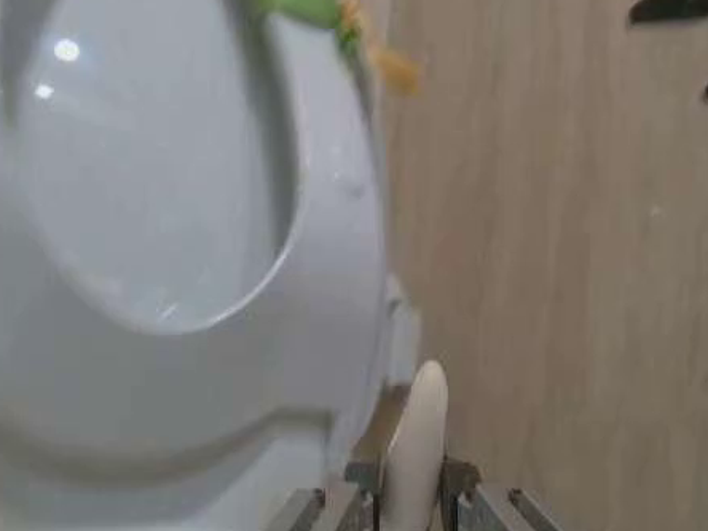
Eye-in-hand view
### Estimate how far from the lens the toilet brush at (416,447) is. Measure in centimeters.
Somewhere near 18.6 centimeters.

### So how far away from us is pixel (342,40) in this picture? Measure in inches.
Approximately 19.6 inches.

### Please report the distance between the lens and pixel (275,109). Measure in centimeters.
It's about 47.2 centimeters away.

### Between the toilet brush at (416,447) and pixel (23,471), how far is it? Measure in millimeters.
They're about 267 millimeters apart.

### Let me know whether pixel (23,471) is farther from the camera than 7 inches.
yes

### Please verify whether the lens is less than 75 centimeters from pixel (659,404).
yes

